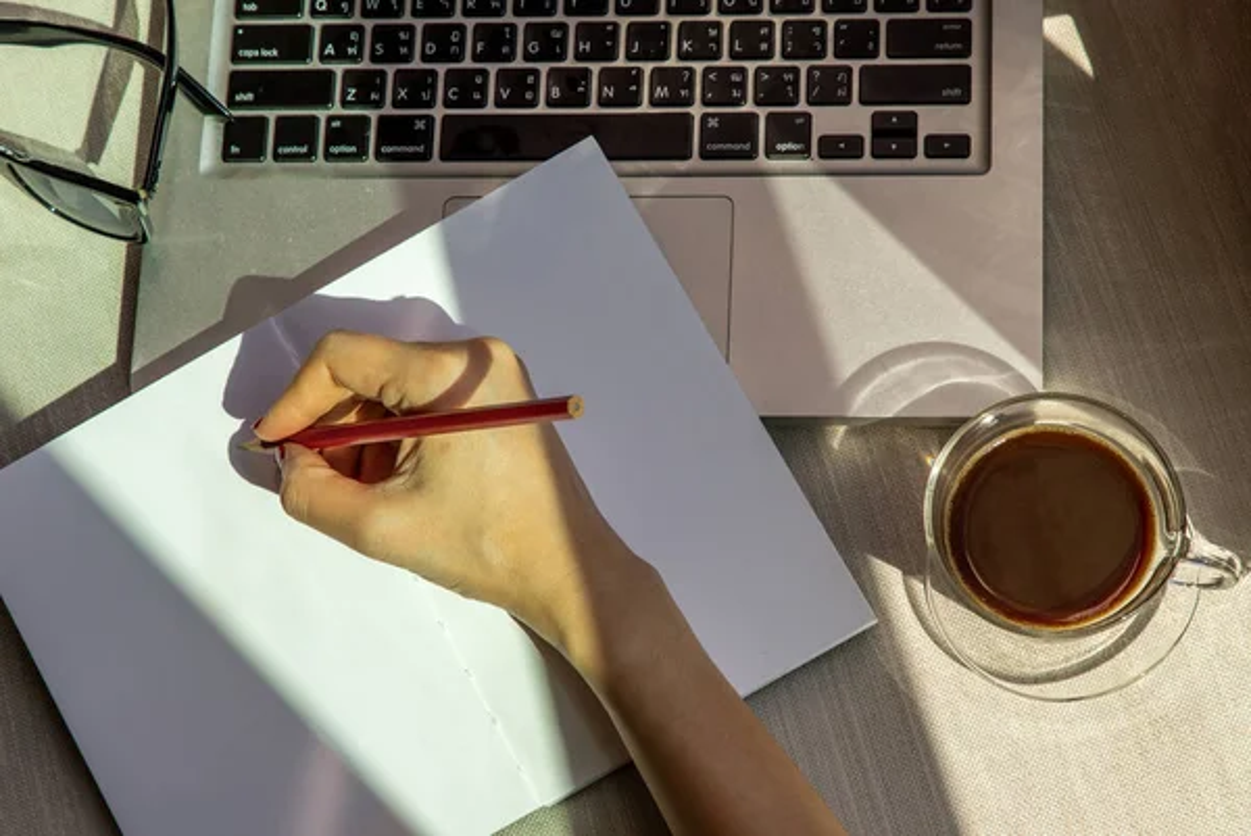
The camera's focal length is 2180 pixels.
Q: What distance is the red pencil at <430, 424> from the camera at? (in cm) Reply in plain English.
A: Close to 72.0 cm.
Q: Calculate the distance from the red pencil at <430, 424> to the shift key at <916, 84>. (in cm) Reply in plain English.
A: About 23.3 cm apart.
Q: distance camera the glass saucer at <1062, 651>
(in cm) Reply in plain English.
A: It's about 78.9 cm away.
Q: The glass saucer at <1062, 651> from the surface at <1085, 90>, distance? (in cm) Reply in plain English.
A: They're about 21.3 cm apart.
